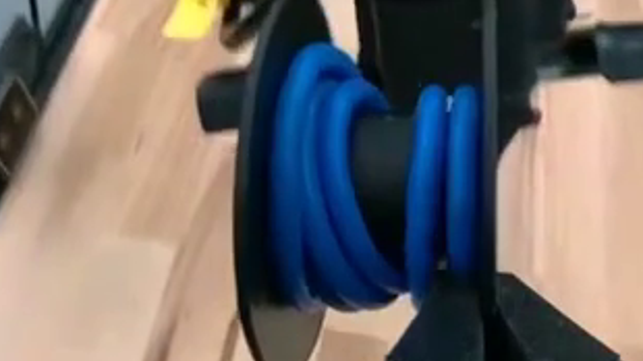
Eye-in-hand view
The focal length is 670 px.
Input: Depth estimate for the surface at (106, 235), please. In millimeters, please.
Output: 394 millimetres
Input: the depth at the surface at (75, 335)? In millimeters, please.
Output: 366 millimetres
Input: Guess how far the surface at (59, 81) is from the lens. In millimeters, please.
Output: 436 millimetres
Input: how far is the surface at (106, 235) from the surface at (550, 312) in real life
In millimeters, please.
Output: 344 millimetres
Input: depth from camera for the surface at (451, 256)
In millimeters, please.
Output: 111 millimetres
